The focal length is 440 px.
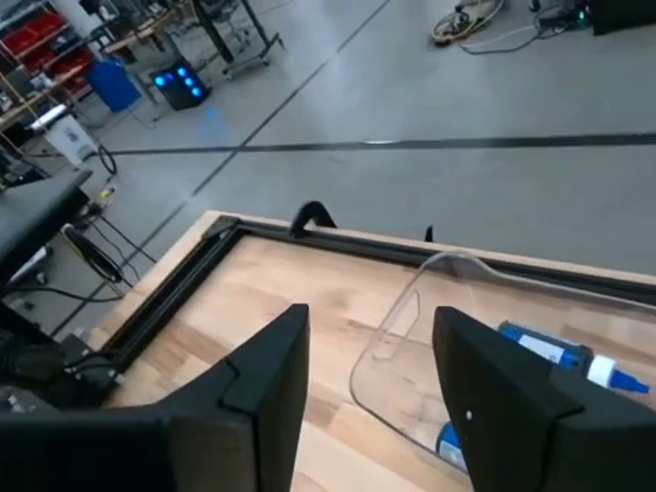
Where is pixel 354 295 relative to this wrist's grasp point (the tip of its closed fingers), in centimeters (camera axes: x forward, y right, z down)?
(47.9, 2.4, 4.7)

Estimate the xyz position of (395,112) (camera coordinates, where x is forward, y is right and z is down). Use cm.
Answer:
(284.2, 43.3, -84.9)

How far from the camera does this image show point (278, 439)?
0.244 feet

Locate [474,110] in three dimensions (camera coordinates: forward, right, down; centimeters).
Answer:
(244.4, 81.0, -74.8)

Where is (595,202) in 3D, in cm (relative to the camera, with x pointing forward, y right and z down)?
(161.2, 97.7, -15.7)

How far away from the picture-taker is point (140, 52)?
214.78 inches

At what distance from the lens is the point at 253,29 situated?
5636 millimetres

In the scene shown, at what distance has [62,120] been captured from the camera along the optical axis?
4.914 metres

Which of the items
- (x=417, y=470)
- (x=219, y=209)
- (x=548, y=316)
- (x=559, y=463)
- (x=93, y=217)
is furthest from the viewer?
(x=93, y=217)

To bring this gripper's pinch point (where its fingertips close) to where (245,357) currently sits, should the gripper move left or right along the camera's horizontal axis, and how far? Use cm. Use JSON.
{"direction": "left", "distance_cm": 2.6}

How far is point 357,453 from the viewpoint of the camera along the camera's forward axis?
43.4 cm

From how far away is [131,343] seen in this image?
705 millimetres

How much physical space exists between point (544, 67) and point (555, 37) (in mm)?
351

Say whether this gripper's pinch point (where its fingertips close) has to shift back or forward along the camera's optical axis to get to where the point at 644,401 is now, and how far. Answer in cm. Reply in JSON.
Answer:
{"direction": "forward", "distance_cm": 24.6}

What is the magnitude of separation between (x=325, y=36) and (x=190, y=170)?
222.3 cm

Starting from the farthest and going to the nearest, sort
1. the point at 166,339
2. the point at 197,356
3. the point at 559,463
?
the point at 166,339
the point at 197,356
the point at 559,463

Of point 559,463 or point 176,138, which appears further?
point 176,138

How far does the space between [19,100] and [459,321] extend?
651.1cm

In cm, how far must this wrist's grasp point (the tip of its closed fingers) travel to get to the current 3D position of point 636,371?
37.5

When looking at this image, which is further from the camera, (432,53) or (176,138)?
(176,138)

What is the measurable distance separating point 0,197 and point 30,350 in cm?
92.4

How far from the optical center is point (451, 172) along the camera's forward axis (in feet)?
7.012

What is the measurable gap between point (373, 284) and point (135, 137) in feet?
17.218

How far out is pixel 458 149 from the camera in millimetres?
2248

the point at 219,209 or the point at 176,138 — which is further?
the point at 176,138

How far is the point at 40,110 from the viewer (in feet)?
17.868

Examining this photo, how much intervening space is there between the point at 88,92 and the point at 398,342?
6669 millimetres
